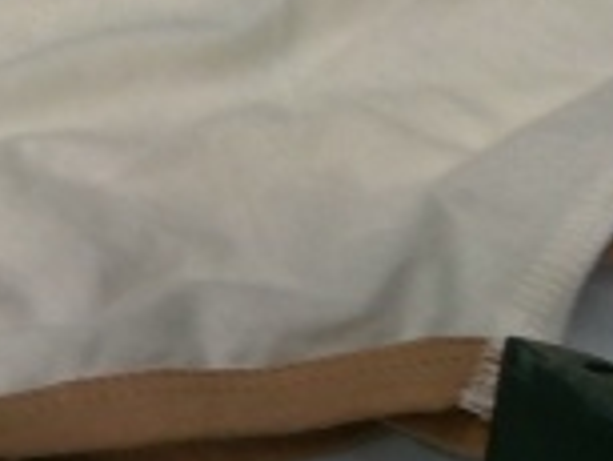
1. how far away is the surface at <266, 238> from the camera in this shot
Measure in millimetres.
approximately 156 mm
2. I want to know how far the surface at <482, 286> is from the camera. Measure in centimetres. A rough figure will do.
approximately 14 cm
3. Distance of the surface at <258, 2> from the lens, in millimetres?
approximately 182 mm
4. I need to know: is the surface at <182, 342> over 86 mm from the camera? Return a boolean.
true
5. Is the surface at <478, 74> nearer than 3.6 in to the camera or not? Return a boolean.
false
